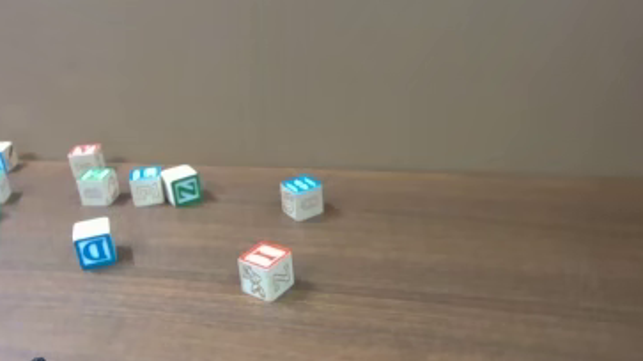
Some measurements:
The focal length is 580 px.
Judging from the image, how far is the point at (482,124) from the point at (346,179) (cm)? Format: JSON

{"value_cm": 15.5}

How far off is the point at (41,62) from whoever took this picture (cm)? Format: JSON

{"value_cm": 67.7}

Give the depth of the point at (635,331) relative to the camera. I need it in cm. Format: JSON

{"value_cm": 37.6}

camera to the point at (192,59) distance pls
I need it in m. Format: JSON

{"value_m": 0.636}

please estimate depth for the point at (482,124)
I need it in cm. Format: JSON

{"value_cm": 60.0}

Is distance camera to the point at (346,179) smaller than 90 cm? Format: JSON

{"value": true}

